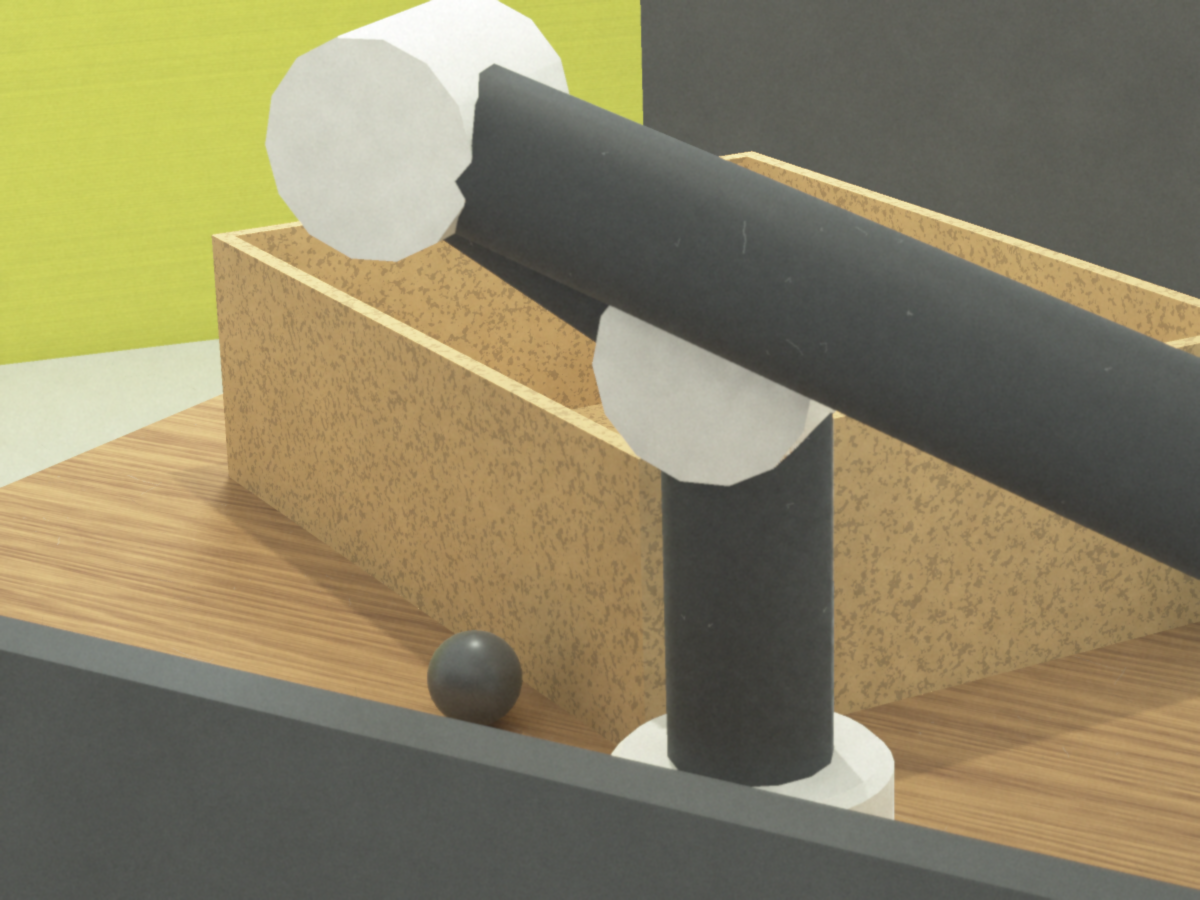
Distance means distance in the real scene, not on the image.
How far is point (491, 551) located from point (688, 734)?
0.668 feet

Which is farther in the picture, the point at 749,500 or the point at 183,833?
the point at 749,500

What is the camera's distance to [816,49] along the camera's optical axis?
71.67 inches

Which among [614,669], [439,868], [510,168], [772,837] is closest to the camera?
[772,837]

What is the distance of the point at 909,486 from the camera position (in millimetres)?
1114

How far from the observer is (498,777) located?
0.75 metres

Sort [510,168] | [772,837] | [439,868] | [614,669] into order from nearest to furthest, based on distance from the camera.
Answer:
[772,837] → [439,868] → [510,168] → [614,669]

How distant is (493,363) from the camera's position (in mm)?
1467

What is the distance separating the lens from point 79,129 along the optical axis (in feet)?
13.55

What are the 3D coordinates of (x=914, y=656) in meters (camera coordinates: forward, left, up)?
(1.137, -0.122, -0.080)

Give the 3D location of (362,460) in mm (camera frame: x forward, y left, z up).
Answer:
(1271, 103, -5)

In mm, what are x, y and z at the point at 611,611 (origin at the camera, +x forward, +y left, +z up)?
(1089, -4, -60)

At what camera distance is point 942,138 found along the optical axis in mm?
1792

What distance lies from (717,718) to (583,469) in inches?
5.65

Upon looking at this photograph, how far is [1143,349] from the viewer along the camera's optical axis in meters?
0.82

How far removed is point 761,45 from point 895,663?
0.78 meters

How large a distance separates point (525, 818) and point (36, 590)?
581 mm

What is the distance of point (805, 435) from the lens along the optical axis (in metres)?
0.94

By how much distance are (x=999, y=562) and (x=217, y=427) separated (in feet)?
1.63

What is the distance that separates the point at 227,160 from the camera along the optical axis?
13.831 ft

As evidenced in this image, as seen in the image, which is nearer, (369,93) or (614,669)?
(369,93)

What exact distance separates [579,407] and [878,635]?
40.2 cm
